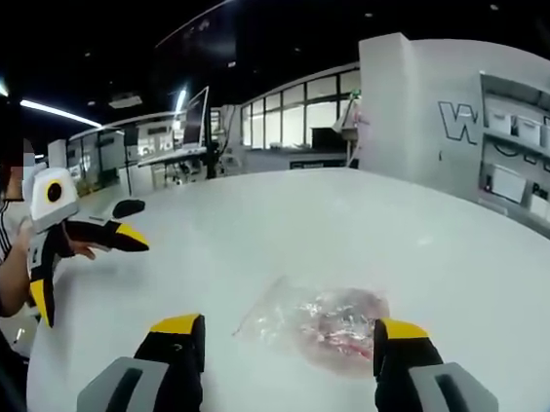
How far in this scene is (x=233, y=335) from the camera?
0.494ft

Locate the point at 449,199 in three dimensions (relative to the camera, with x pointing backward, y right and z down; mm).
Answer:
(-606, 688, -48)

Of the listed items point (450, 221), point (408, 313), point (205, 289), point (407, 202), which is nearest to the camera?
point (408, 313)

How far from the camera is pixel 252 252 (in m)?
0.291

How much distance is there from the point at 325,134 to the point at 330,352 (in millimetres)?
3565

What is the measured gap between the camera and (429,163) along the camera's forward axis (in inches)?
74.56

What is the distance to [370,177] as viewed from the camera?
0.930 m

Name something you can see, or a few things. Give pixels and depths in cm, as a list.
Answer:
- resealable bag (316, 325): 15.9 cm
- white table (282, 226): 38.0 cm

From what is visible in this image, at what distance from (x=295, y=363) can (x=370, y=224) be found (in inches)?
12.84

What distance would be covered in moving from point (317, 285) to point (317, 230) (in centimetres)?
15.6

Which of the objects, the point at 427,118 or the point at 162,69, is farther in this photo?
the point at 427,118

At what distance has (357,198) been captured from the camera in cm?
56.6

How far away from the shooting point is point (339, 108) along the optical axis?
3399 mm

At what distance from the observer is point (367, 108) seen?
2309mm

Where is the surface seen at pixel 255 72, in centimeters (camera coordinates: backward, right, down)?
(-378.1, -46.0, -291.1)

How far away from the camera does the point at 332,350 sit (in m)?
0.132

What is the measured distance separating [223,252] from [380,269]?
8.75 inches

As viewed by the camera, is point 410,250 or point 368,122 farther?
point 368,122
